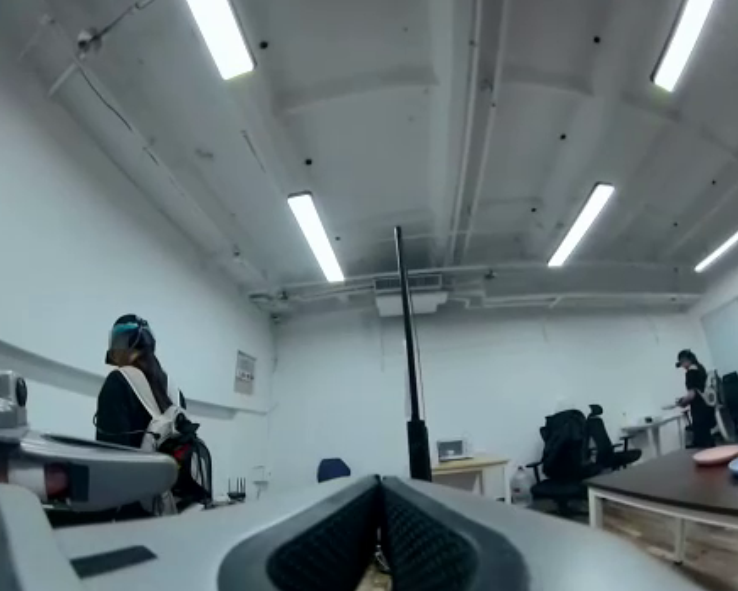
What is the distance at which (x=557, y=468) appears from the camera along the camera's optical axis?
5.700 feet

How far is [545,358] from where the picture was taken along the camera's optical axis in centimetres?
311.6

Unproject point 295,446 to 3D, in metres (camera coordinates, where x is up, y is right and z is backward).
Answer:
(-2.089, -1.085, -3.144)

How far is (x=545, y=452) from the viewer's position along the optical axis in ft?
6.185

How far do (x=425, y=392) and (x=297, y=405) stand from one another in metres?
1.884

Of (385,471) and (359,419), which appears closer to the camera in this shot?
(385,471)

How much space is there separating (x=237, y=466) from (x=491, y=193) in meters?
4.506

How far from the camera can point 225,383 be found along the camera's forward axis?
9.110ft

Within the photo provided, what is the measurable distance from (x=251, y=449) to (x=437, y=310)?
3343mm

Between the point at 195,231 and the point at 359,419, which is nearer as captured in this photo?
the point at 195,231

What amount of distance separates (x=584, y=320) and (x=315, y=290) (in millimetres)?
4183

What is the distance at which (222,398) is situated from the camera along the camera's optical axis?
8.674 ft

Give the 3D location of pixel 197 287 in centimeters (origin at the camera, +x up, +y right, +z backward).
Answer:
(16.1, -193.5, -265.1)

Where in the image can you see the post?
(410, 373)

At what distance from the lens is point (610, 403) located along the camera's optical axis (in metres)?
2.575

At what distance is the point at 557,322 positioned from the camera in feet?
10.981

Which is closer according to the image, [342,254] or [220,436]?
[220,436]

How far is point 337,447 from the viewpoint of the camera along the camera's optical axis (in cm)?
306.3
